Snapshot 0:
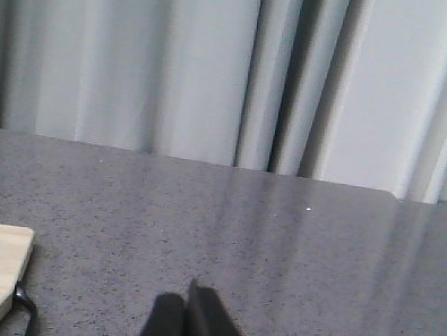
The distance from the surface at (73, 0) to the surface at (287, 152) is 14.4 inches.
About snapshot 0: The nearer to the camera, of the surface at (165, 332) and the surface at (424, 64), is the surface at (165, 332).
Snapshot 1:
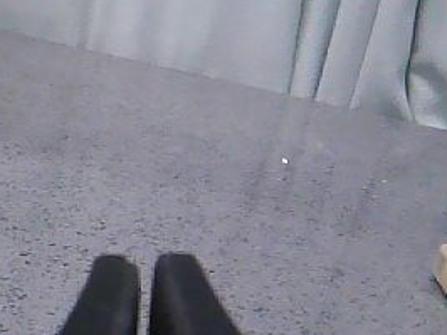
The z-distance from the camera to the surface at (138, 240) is 16.5 inches.
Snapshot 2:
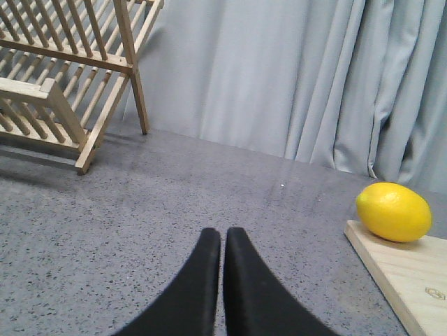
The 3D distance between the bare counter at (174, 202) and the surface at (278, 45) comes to 17.4 inches.
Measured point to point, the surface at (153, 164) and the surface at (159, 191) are 4.3 inches apart.
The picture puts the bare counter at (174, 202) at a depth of 16.8 inches.
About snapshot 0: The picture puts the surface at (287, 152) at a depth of 32.3 inches.
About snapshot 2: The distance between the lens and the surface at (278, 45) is 28.1 inches.
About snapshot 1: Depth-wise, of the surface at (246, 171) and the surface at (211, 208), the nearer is the surface at (211, 208).
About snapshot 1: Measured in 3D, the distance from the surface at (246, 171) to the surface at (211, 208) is 3.1 inches.
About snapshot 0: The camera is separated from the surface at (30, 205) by 22.0 inches.
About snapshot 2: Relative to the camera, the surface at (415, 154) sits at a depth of 29.3 inches.
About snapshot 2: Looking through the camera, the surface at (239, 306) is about 2.9 inches away.
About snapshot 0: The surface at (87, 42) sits 28.8 inches from the camera.
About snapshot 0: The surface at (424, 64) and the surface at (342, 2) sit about 5.5 inches from each other.
